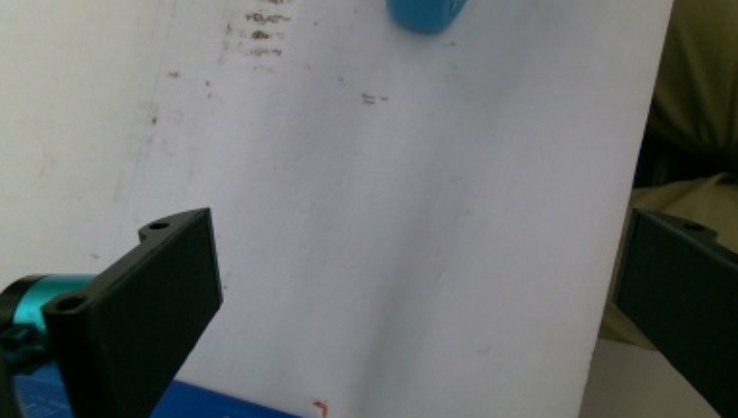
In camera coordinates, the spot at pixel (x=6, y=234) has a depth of 273 millimetres.
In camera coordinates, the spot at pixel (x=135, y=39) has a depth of 273 millimetres.
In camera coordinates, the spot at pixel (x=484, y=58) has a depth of 251 millimetres.
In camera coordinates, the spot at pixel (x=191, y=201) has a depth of 263 millimetres.
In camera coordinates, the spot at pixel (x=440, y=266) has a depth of 246 millimetres.
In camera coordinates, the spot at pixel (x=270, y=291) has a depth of 254 millimetres.
